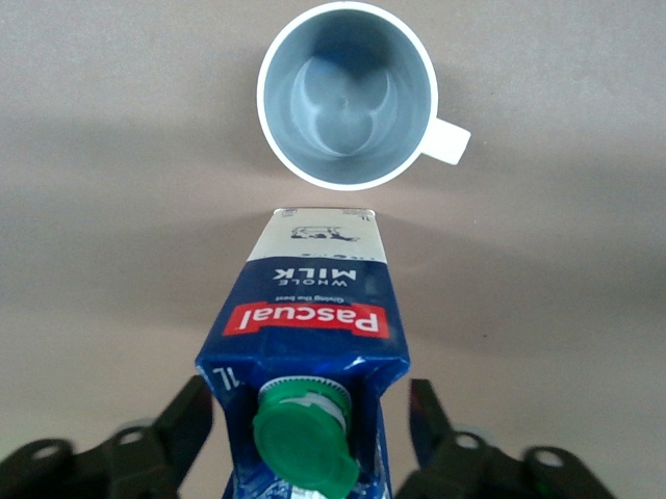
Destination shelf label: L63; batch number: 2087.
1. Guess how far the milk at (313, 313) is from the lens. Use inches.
5.7 in.
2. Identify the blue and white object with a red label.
It is a carton of Pascual whole milk.
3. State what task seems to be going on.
The gripper seems to be handling a carton of milk, probably to pour it into the mug.
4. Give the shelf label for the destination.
The destination shelf label is L63.
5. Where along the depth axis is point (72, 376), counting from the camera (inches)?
14.0 in.
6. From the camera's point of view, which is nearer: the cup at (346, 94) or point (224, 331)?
Point (224, 331).
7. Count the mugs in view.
There is one mug.
